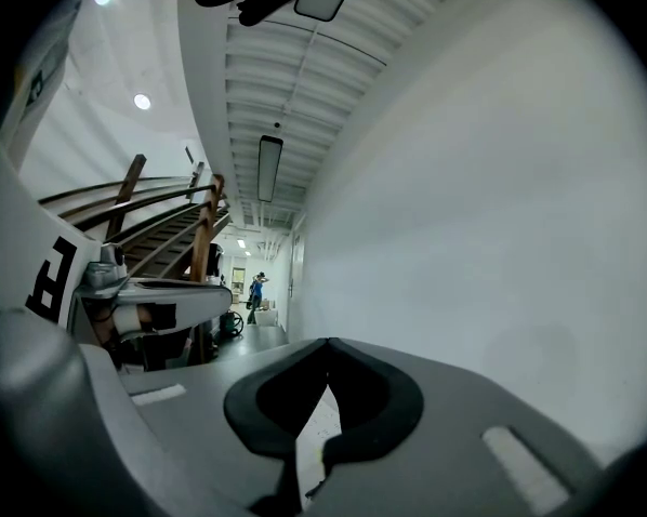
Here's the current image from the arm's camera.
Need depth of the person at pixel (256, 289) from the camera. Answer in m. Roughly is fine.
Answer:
5.15
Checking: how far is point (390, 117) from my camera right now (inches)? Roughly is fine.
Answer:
26
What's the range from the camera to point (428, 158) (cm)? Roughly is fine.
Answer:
47
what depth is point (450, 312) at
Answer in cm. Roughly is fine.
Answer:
38
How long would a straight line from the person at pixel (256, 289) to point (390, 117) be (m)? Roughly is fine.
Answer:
5.47
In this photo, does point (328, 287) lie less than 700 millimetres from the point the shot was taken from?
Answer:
no
